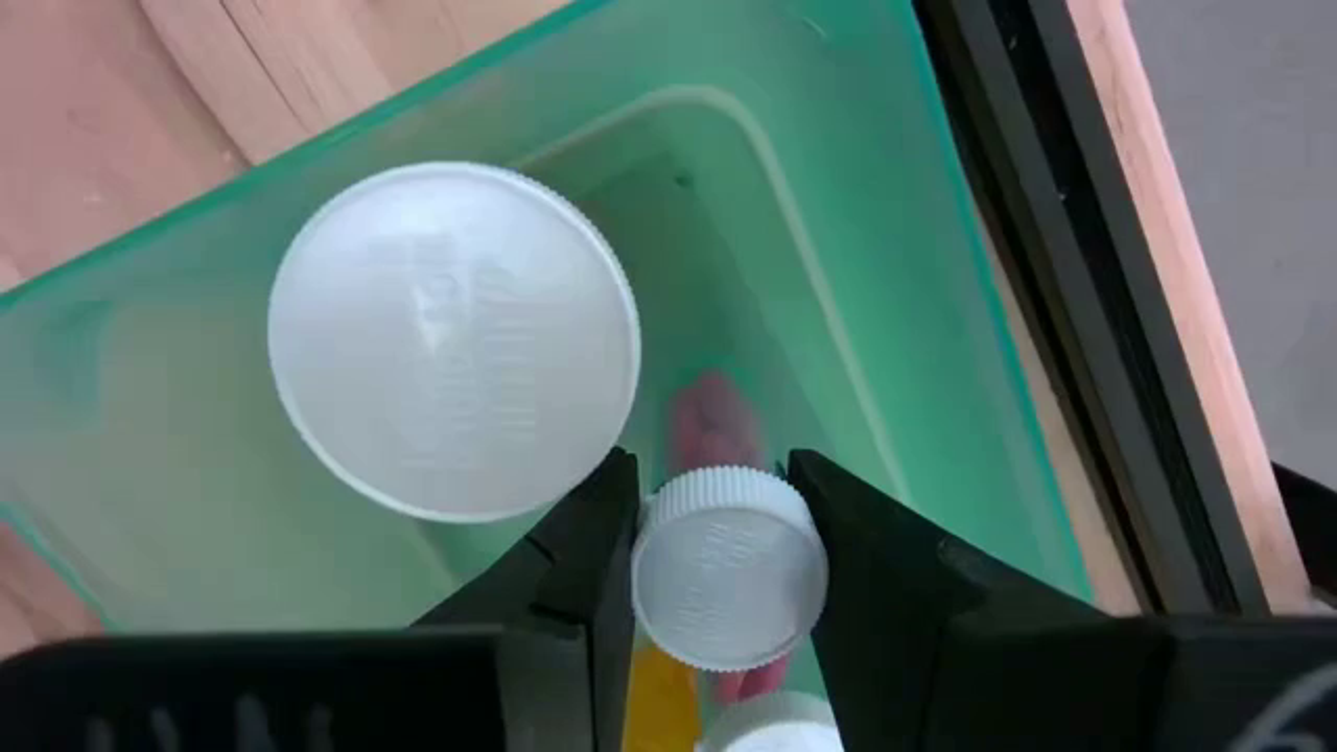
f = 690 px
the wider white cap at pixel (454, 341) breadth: 4.4 cm
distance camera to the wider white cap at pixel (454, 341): 8.1 cm
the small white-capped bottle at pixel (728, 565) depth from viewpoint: 8.6 cm
